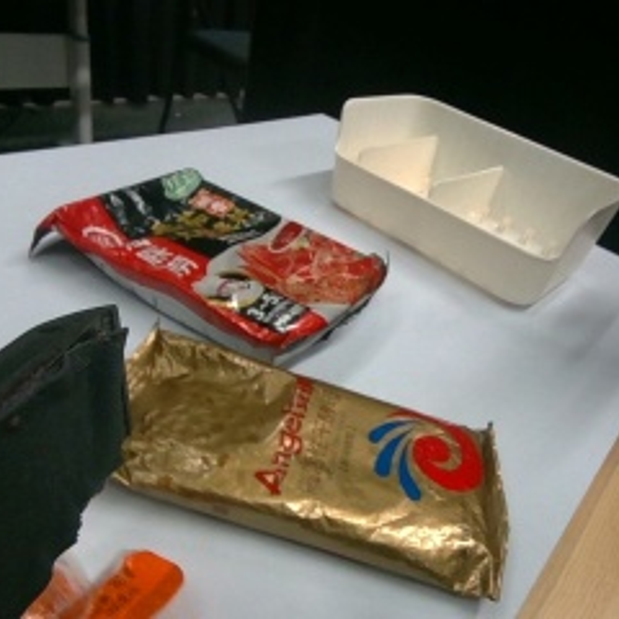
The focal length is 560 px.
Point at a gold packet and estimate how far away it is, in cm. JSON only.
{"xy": [277, 452], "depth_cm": 24.4}
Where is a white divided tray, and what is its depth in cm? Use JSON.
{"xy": [478, 197], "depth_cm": 52.6}
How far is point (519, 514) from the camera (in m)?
0.280
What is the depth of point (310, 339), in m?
0.309
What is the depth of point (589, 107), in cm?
100.3
